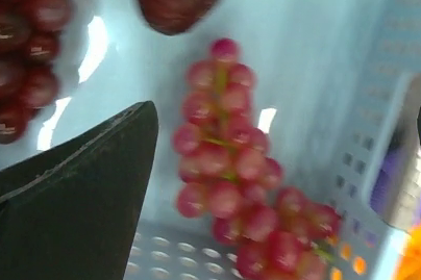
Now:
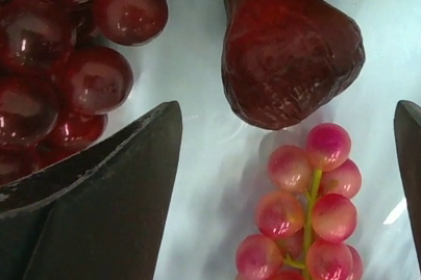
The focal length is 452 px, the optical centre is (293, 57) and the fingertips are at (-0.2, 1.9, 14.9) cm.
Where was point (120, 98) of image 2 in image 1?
[68, 18]
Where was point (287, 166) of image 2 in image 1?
[199, 72]
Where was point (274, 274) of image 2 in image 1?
[200, 145]
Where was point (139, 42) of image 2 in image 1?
out of view
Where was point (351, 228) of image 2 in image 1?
[249, 107]
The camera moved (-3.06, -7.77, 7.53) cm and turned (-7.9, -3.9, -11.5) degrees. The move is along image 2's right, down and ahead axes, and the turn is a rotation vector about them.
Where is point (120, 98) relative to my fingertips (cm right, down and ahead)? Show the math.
Same point in image 1: (68, 18)
Lens distortion: small
With the camera's turn undone = (68, 18) rotated by (7.9, 3.9, 11.5) degrees = (118, -85)
Parallax in y = -85 - 98 = -183 px
Pixels from centre = -85 - 57 = -142 px
Depth = (focal length * move down - pixels from centre * move ahead) / parallax = (452 * (-7.77) - (-142) * 7.53) / (-183) = (-3512.04 - (-1069.26)) / (-183) = -2442.78 / (-183) = 13.3 cm
Right of the camera = (x - centre x) * depth / focal length = (120 - 293) * 13.3 / 452 = -5.1 cm
Down from the camera = (y - centre y) * depth / focal length = (98 - 57) * 13.3 / 452 = 1.2 cm
Offset = (right, down, depth) - fingertips = (-5.1, 1.2, 13.3) - (-0.2, 1.9, 14.9) = (-4.9, -0.7, -1.6) cm
Between the fingers? maybe
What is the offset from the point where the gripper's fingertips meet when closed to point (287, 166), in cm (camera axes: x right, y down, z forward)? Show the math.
Same point in image 1: (199, 72)
Lens distortion: small
With the camera's turn undone = (199, 72) rotated by (7.9, 3.9, 11.5) degrees = (235, -6)
Parallax in y = -6 - 166 = -172 px
Pixels from centre = -6 - 57 = -63 px
Depth = (focal length * move down - pixels from centre * move ahead) / parallax = (452 * (-7.77) - (-63) * 7.53) / (-172) = (-3512.04 - (-474.39)) / (-172) = -3037.65 / (-172) = 17.7 cm
Right of the camera = (x - centre x) * depth / focal length = (287 - 293) * 17.7 / 452 = -0.2 cm
Down from the camera = (y - centre y) * depth / focal length = (166 - 57) * 17.7 / 452 = 4.3 cm
Offset = (right, down, depth) - fingertips = (-0.2, 4.3, 17.7) - (-0.2, 1.9, 14.9) = (0.0, 2.4, 2.8) cm
Between the fingers? no
